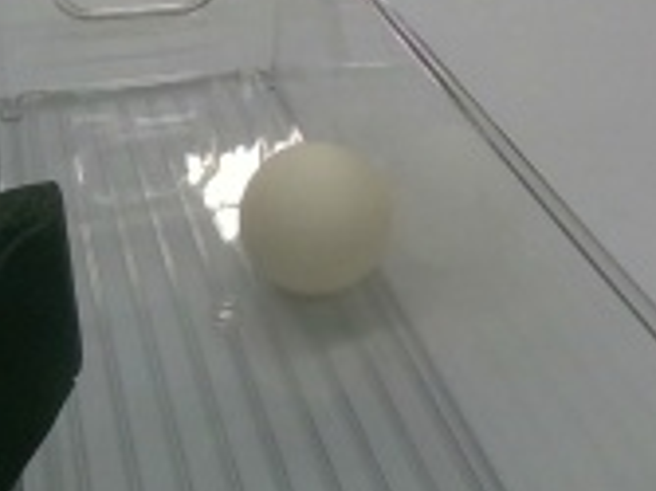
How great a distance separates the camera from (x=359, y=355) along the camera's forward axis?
0.722 ft

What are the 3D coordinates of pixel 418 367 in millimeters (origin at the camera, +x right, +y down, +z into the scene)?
(23, 30, 218)

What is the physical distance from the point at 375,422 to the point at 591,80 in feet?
0.636

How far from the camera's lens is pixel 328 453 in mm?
199

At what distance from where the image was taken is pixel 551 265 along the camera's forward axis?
0.163 meters

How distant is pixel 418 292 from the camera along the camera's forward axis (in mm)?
231

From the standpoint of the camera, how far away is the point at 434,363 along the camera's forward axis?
0.220 metres

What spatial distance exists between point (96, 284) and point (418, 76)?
0.104 metres

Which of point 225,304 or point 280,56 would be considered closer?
point 225,304

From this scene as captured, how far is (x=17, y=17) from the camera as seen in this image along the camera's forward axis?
0.280m

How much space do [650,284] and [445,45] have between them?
0.483 ft

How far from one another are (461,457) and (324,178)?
0.077m

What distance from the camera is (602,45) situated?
1.180 feet

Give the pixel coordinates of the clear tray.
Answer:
[650,339]

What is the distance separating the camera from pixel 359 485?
0.193 m

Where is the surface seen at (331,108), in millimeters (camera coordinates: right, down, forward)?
(2, -44, 270)

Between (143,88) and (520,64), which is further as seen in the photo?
(520,64)
